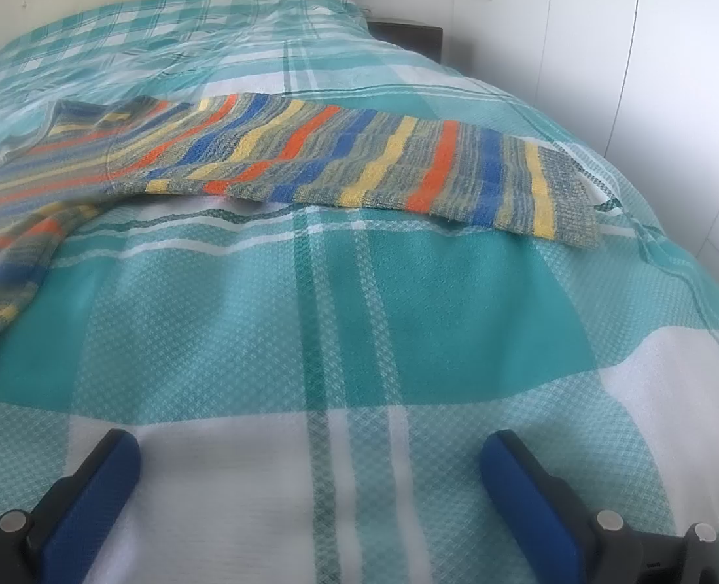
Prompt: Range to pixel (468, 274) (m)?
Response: 0.149 m

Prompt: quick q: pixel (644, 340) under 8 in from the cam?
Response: yep

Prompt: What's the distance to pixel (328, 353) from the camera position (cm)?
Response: 11.8 cm

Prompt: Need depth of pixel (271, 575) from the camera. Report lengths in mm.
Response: 70 mm

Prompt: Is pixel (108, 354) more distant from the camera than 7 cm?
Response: yep

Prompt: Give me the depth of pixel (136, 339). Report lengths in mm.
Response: 114 mm

